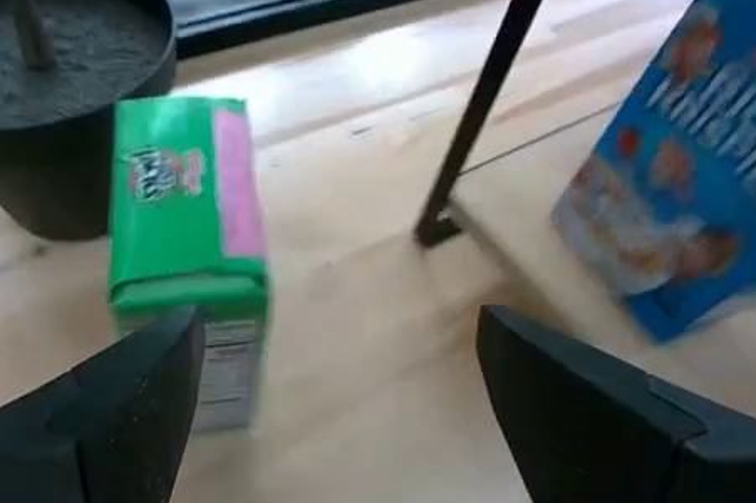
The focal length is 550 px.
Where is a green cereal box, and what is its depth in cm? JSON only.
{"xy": [185, 215], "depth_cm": 14.1}
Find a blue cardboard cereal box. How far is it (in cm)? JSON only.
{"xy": [691, 213], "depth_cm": 18.7}
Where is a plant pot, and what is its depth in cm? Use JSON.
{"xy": [39, 165], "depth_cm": 21.2}
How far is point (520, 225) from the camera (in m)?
0.25
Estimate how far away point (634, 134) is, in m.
0.20
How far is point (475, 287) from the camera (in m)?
0.28
